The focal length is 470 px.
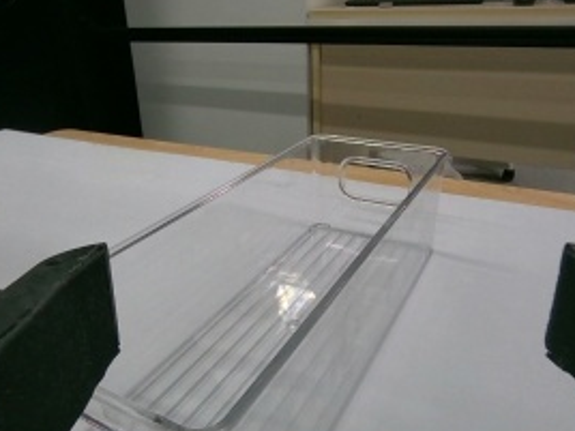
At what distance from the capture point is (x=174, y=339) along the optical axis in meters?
0.242

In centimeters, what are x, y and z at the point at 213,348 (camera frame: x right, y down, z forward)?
(-3.9, 7.0, 24.3)

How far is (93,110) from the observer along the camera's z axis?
1.545m

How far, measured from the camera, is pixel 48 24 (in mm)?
1413

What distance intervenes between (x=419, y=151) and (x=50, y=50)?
4.842 feet

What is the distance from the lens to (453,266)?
12.15 inches

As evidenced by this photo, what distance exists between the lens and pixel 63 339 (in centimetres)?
7.4

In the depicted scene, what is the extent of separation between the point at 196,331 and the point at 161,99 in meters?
1.684

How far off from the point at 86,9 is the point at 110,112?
32.0 cm

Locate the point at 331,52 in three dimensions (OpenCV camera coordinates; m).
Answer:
(0.137, -0.504, 1.458)

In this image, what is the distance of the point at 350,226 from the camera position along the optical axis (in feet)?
1.165

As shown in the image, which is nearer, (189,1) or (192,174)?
(192,174)

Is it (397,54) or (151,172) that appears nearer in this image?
(151,172)

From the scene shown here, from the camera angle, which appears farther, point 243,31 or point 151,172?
point 243,31

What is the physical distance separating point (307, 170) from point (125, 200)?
191 millimetres

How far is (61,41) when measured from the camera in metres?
1.442

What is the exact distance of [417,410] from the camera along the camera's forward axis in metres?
0.201
